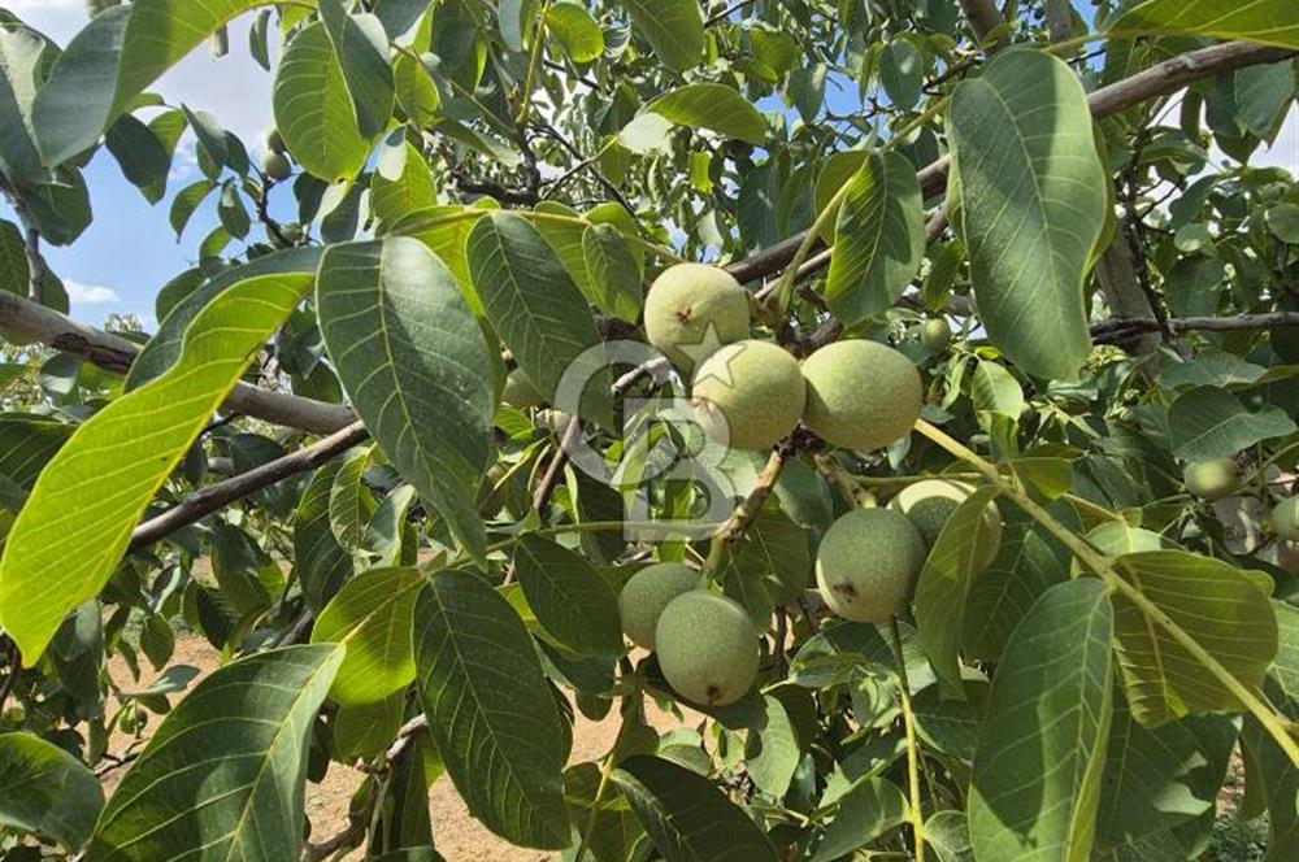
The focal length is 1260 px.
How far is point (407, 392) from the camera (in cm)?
42.4
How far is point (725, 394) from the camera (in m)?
0.535
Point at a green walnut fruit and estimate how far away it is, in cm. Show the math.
Location: (860, 395)
Endpoints: (808, 387), (920, 401)
Size in the image = √((920 - 808)² + (401 - 387)²) = 113 px
Actual size ≈ 4.9 cm
Depth = focal length × actual size / size in the image = 1260 × 4.9 / 113 = 54.6 cm
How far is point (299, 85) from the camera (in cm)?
58.4
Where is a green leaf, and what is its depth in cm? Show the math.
Location: (1028, 205)
Endpoints: (1015, 49), (1043, 374)
Size in the image = √((1043 - 1015)² + (374 - 49)²) = 326 px
Actual size ≈ 12.2 cm
Depth = focal length × actual size / size in the image = 1260 × 12.2 / 326 = 47.2 cm
